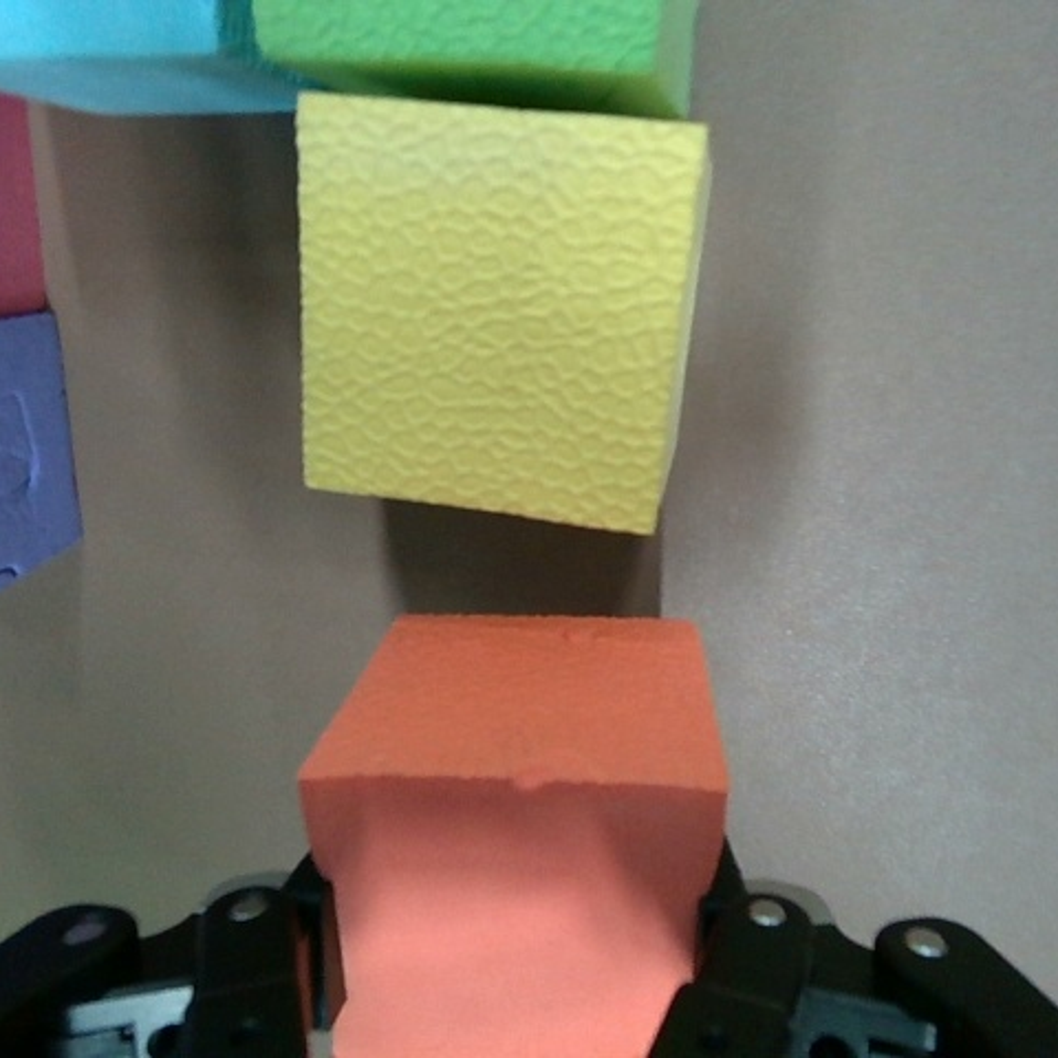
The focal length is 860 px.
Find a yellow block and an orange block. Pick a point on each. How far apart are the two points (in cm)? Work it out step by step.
Yellow block: pixel (499, 258), depth ≈ 13.1 cm
Orange block: pixel (514, 787), depth ≈ 11.5 cm
Gap in the image plane ≈ 7.7 cm
Depth gap = 13.1 - 11.5 = 1.6 cm
Total distance = sqrt(gap in the image plane^2 + depth gap^2) = sqrt(7.7^2 + 1.6^2) = 7.9 cm
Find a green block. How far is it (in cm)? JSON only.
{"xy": [607, 56], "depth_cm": 12.2}
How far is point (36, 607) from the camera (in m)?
0.240
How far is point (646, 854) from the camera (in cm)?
11.7
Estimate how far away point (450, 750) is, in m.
0.122
